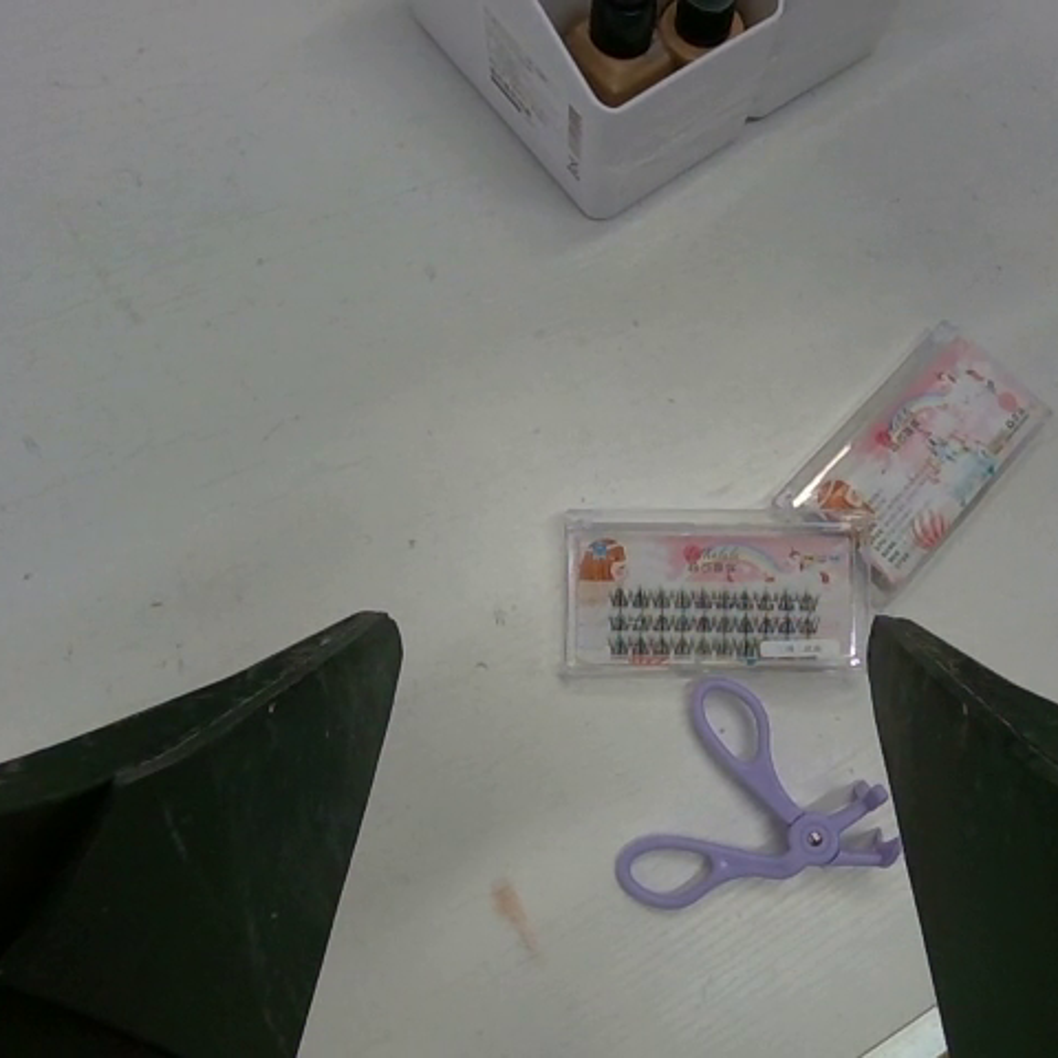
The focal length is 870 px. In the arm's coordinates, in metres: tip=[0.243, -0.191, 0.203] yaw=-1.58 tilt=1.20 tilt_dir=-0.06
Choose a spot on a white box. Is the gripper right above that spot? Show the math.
White box: pixel (611, 155)
Going straight down, the gripper lands at: (575, 732)
Gap right in the picture: about 0.003 m
Gap up in the picture: about 0.216 m
Picture right, in the arm's axes = (cos(yaw), sin(yaw)) = (cos(-1.58), sin(-1.58)) = (-0.009, -1.000)
Picture up, in the arm's axes = (-sin(yaw), cos(yaw)) = (1.000, -0.009)
Move = gap right * picture right + gap up * picture up = 0.003 * (-0.009, -1.000) + 0.216 * (1.000, -0.009) = (0.216, -0.005) m
New position = tip + move = (0.243, -0.191) + (0.216, -0.005) = (0.459, -0.196) m
Length of the move = sqrt(0.216^2 + (-0.005)^2) = 0.216 m
Lined up (within 0.02 m)? 0.216 >= 0.02, so no
